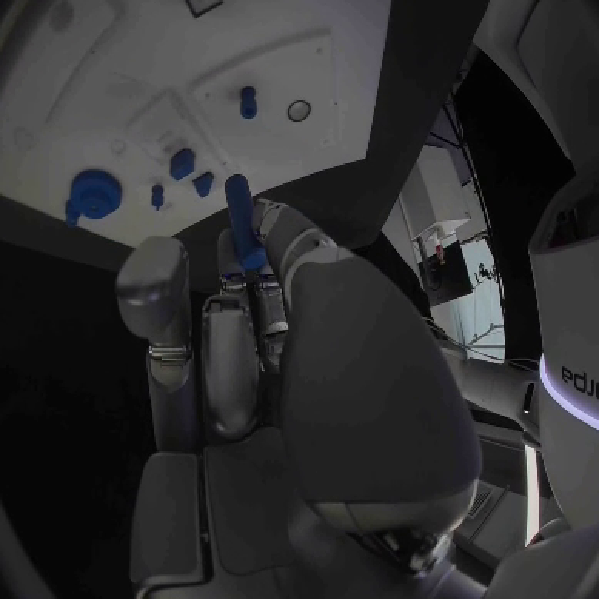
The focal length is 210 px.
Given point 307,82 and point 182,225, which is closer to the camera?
point 307,82

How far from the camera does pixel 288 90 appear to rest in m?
0.14

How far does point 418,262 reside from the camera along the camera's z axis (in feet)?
5.34

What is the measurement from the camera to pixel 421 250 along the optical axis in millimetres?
1515

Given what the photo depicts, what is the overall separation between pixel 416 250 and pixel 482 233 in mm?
1426

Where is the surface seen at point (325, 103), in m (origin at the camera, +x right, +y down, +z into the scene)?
(0.023, -0.147, 0.161)

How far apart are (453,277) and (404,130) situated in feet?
5.11

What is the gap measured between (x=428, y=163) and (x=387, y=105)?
159.2 cm

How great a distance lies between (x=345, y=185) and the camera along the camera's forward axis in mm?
314

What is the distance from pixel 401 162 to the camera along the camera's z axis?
278 millimetres

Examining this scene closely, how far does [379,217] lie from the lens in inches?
18.43

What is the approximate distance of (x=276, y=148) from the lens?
0.664ft

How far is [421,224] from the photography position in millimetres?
1389

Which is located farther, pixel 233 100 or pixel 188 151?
pixel 188 151

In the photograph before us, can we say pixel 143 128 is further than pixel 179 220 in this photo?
No

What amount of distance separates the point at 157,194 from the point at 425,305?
1.62 meters

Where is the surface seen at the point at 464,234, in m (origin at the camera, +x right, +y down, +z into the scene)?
(2.201, -0.699, 2.197)
